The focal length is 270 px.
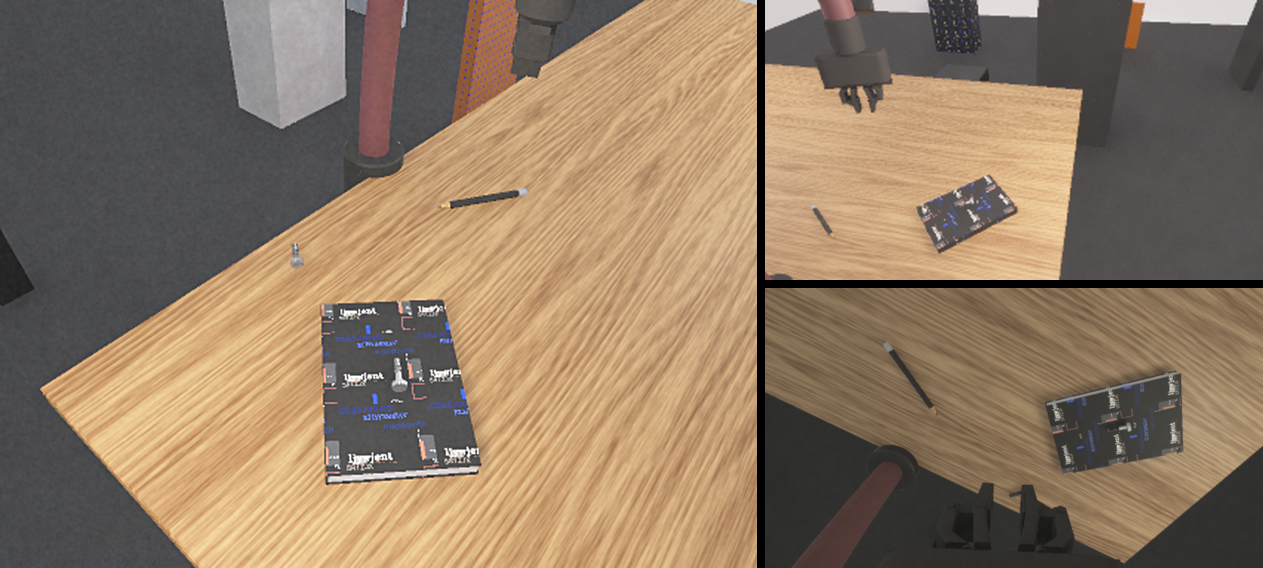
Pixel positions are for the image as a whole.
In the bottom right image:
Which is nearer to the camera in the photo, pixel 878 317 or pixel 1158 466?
pixel 878 317

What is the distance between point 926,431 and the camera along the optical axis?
0.472m

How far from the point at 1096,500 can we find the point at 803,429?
1709 mm

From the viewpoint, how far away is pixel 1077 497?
1.685ft

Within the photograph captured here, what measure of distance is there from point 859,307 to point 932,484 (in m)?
1.407

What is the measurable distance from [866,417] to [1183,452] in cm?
54.2

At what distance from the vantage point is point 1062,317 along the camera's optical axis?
376 mm

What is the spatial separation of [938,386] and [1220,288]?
40.9cm

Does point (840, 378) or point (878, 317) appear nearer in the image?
point (878, 317)

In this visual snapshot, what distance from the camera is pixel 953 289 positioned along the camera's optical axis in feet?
1.215

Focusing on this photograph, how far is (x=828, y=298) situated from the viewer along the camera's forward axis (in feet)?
1.268

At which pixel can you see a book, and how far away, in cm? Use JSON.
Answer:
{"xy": [1116, 408], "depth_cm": 41.3}

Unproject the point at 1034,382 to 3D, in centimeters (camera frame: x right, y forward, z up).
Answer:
(3.2, 42.0, 7.0)

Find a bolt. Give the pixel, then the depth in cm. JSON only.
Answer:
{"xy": [1121, 428], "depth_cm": 41.6}

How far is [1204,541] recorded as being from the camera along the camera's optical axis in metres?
1.725

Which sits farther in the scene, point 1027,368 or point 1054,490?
point 1054,490

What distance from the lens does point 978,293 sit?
37.0 cm

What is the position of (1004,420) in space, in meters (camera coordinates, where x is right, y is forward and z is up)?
(-0.016, 0.452, 0.014)

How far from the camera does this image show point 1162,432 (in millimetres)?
426

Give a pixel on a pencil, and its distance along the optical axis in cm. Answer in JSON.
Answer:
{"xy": [909, 376], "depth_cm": 41.9}
